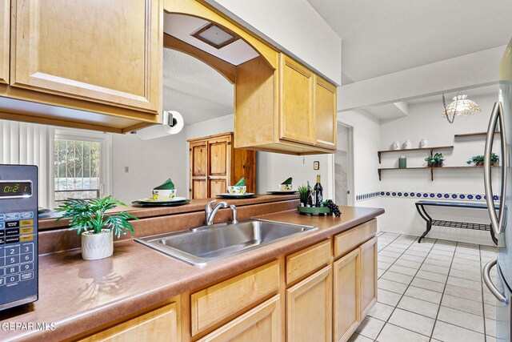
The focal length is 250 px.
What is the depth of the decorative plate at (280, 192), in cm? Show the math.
Edge pixels: (266, 192), (296, 192)
Physical span ≈ 29.2 cm
Span in the image = 296 - 266 = 30 px
Distance = focal length × physical span / span in the image = 250 × 29.2 / 30 = 243.3 cm
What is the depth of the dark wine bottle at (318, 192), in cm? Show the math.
Edge pixels: (318, 174), (317, 206)
Physical span ≈ 26.0 cm
Span in the image = √((318 - 317)² + (206 - 174)²) = 32 px
Distance = focal length × physical span / span in the image = 250 × 26.0 / 32 = 203.1 cm
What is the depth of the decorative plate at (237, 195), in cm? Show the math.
Edge pixels: (215, 196), (255, 195)
Physical span ≈ 31.8 cm
Span in the image = √((255 - 215)² + (196 - 195)²) = 40 px
Distance = focal length × physical span / span in the image = 250 × 31.8 / 40 = 198.8 cm
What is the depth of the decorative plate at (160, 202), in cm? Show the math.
Edge pixels: (131, 203), (189, 201)
Physical span ≈ 33.1 cm
Span in the image = √((189 - 131)² + (203 - 201)²) = 58 px
Distance = focal length × physical span / span in the image = 250 × 33.1 / 58 = 142.7 cm
